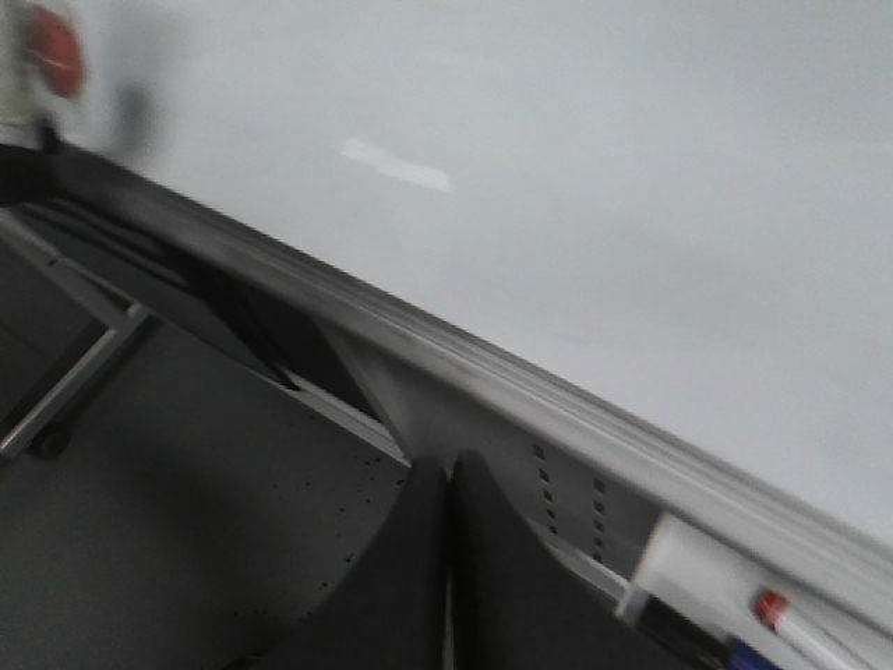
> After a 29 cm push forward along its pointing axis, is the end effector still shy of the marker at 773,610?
No.
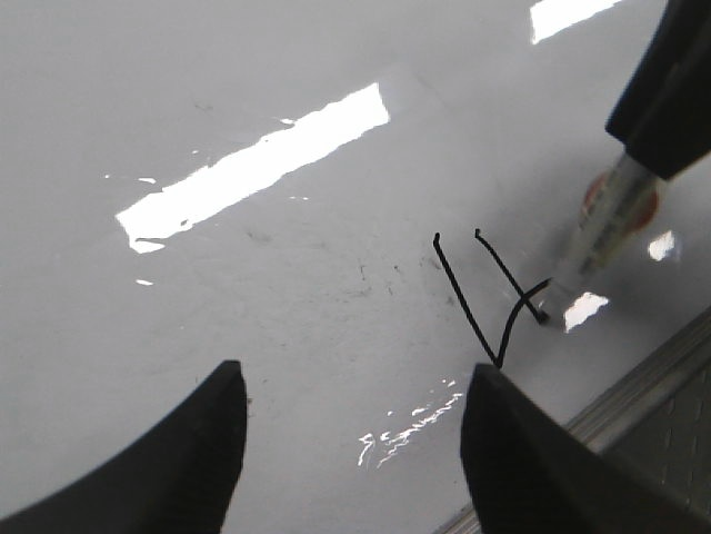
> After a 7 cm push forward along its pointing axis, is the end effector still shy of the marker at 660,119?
Yes.
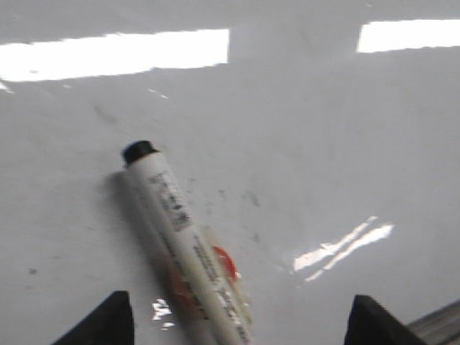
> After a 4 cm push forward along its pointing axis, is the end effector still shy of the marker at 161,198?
Yes.
